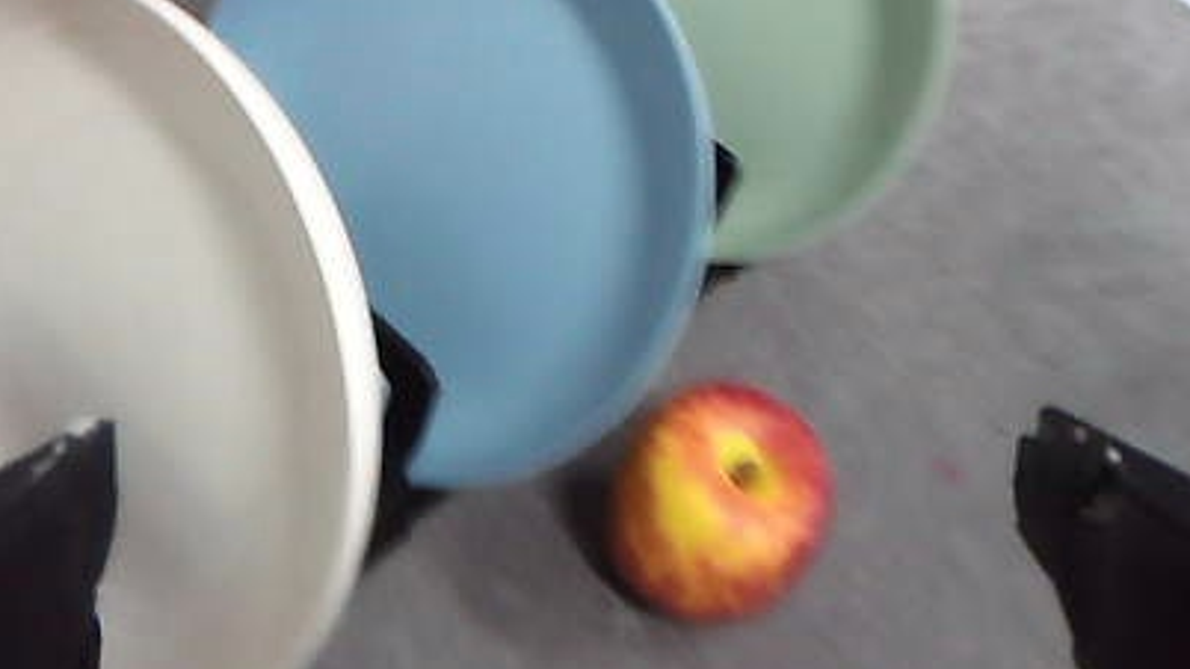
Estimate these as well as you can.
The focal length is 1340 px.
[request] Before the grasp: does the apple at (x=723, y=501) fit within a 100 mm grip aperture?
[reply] yes
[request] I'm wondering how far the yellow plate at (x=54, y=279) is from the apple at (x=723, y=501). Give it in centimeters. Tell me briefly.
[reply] The apple at (x=723, y=501) and the yellow plate at (x=54, y=279) sit about 21.4 cm from each other.
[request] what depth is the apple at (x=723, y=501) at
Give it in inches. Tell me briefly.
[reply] The distance from the camera to the apple at (x=723, y=501) is 16.9 in.
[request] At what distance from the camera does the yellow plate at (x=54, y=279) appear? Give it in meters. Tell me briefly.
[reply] In camera coordinates, the yellow plate at (x=54, y=279) has a depth of 0.383 m.
